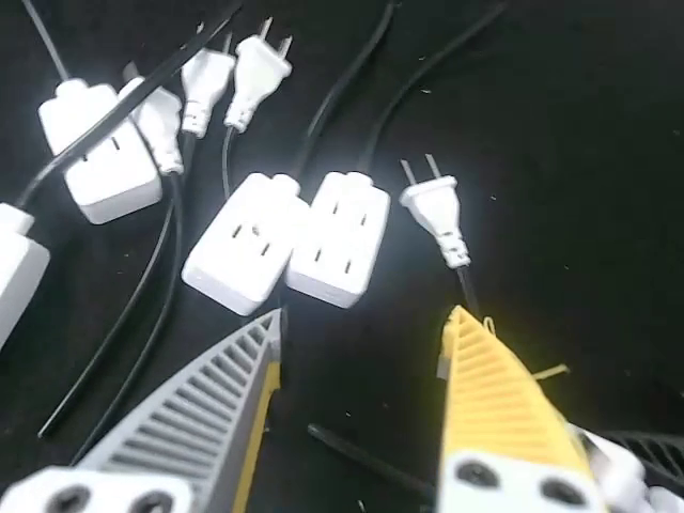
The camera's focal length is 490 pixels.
if the fingers only open to 0.06 m, is the white rectangular two-slot outlet socket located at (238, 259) too wide for them? (Y/N)
=> N
Given a 0.012 m finger opening, is the white rectangular outlet socket block located at (336, 251) narrow enough? (Y/N)
=> N
Direction in the image for moving the white rectangular two-slot outlet socket to the plug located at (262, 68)? Answer up or down.
=> up
To be placed on the white rectangular outlet socket block located at (336, 251), does the plug have to go down or up in the frame?
=> down
